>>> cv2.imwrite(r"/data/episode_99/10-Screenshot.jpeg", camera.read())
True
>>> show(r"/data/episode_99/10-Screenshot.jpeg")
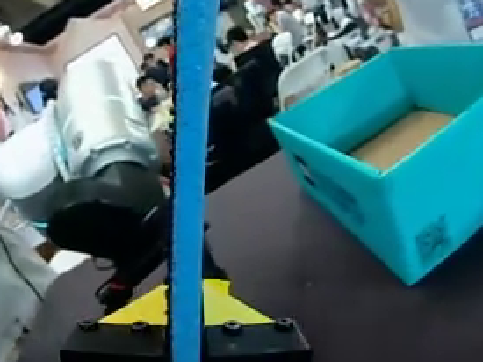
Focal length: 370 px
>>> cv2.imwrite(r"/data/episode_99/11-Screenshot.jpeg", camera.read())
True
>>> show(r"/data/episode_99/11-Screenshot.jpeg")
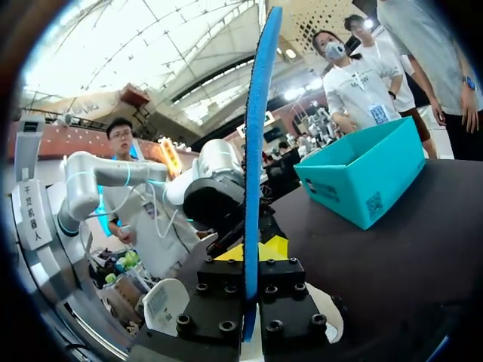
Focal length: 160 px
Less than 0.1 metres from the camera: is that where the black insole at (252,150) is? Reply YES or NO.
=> YES
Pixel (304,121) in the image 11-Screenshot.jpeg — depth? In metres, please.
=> Its depth is about 6.343 metres.
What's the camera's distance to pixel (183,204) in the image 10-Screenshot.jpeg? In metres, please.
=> I'd estimate 0.070 metres.
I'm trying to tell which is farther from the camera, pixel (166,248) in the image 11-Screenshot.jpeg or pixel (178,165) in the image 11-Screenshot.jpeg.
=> The more distant is pixel (178,165) in the image 11-Screenshot.jpeg.
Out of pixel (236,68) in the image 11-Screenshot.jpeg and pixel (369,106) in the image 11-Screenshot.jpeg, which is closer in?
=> Pixel (369,106) in the image 11-Screenshot.jpeg, it seems.
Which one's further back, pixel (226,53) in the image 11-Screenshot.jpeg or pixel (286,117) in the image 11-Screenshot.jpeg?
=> Looks like pixel (286,117) in the image 11-Screenshot.jpeg.
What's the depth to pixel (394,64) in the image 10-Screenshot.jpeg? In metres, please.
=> Its depth is about 0.656 metres.
